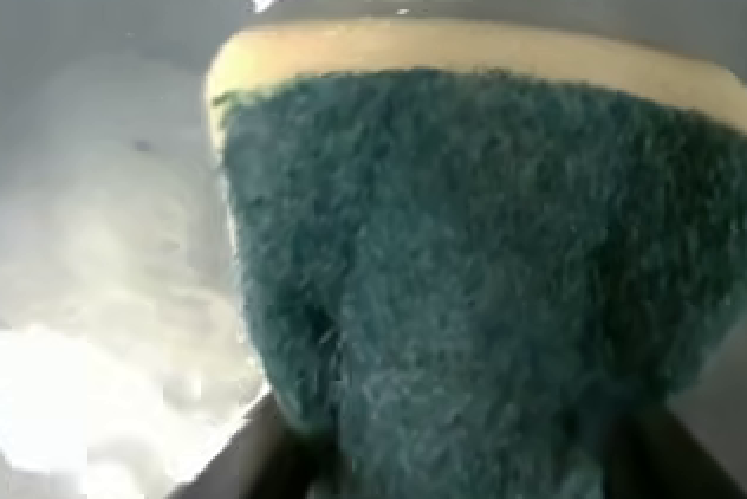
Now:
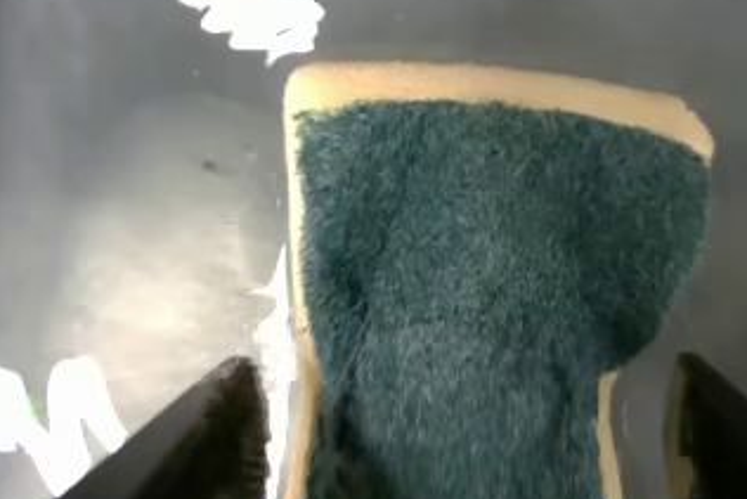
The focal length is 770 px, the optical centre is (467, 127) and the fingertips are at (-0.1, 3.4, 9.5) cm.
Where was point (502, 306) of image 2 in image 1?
[504, 348]
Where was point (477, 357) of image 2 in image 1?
[469, 416]
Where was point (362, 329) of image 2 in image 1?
[335, 364]
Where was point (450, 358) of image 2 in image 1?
[433, 416]
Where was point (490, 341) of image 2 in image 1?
[487, 395]
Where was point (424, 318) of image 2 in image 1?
[399, 361]
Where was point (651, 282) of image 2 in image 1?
[700, 320]
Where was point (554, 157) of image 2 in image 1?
[577, 149]
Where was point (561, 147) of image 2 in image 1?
[587, 136]
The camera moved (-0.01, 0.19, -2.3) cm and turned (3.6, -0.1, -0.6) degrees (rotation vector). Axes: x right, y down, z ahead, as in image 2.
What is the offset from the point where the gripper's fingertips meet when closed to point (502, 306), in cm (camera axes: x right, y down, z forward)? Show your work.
Match in image 1: (504, 348)
Lens distortion: small
Corrected for the turn = (504, 348) rotated by (-3.6, 0.1, 0.6) degrees = (503, 402)
Parallax in y = 402 − 306 = 96 px
Pixels from centre = 402 − 127 = 275 px
Depth = (focal length × move down − pixels from centre × move ahead) ÷ parallax = (770 × 0.19 − 275 × (-2.3)) ÷ 96 = (146.3 − (-632.5)) ÷ 96 = 778.8 ÷ 96 = 8.1 cm
Right of the camera = (x − centre x) × depth ÷ focal length = (502 − 467) × 8.1 ÷ 770 = 0.4 cm
Down from the camera = (y − centre y) × depth ÷ focal length = (306 − 127) × 8.1 ÷ 770 = 1.9 cm
Offset = (right, down, depth) − fingertips = (0.4, 1.9, 8.1) − (-0.1, 3.4, 9.5) = (0.5, -1.5, -1.4) cm
Between the fingers? no
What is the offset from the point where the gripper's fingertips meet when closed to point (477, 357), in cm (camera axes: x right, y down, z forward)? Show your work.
Match in image 1: (469, 416)
Lens distortion: small
Corrected for the turn = (469, 416) rotated by (-3.6, 0.1, 0.6) degrees = (467, 473)
Parallax in y = 473 − 357 = 116 px
Pixels from centre = 473 − 127 = 346 px
Depth = (focal length × move down − pixels from centre × move ahead) ÷ parallax = (770 × 0.19 − 346 × (-2.3)) ÷ 116 = (146.3 − (-795.8)) ÷ 116 = 942.1 ÷ 116 = 8.1 cm
Right of the camera = (x − centre x) × depth ÷ focal length = (477 − 467) × 8.1 ÷ 770 = 0.1 cm
Down from the camera = (y − centre y) × depth ÷ focal length = (357 − 127) × 8.1 ÷ 770 = 2.4 cm
Offset = (right, down, depth) − fingertips = (0.1, 2.4, 8.1) − (-0.1, 3.4, 9.5) = (0.2, -1.0, -1.4) cm
Between the fingers? maybe
